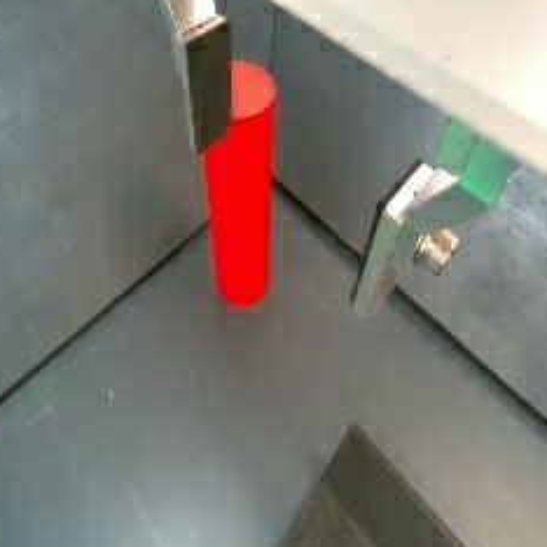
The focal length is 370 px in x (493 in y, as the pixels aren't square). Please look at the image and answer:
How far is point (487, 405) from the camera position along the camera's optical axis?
303 mm

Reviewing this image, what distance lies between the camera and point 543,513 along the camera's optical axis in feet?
0.874

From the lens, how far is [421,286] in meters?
0.330

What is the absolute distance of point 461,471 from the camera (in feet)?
0.909

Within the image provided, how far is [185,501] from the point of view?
10.13 inches

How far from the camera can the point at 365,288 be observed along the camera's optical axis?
137 mm

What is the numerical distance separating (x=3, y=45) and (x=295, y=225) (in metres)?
0.276

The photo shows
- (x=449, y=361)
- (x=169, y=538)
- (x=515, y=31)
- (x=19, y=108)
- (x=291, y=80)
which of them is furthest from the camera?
(x=291, y=80)

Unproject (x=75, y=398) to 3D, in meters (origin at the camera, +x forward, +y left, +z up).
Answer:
(0.288, 0.161, -0.076)

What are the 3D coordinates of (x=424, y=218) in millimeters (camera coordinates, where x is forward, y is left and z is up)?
(108, -44, 12)

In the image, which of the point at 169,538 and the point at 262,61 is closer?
the point at 169,538

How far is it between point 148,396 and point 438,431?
0.232 meters

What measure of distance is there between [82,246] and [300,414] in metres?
0.213

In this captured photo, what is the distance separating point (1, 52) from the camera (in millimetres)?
273

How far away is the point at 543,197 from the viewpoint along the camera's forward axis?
295mm

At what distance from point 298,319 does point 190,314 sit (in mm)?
98

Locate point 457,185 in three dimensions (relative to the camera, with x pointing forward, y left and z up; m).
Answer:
(0.096, -0.047, 0.017)

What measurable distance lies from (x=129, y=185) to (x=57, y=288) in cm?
9.1

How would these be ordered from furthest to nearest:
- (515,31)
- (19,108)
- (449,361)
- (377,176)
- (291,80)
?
(291,80) → (377,176) → (449,361) → (19,108) → (515,31)

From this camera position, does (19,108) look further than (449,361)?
No

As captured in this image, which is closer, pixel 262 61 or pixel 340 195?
pixel 340 195

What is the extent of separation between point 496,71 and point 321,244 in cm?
31.2

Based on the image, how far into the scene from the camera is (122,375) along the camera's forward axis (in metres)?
0.300
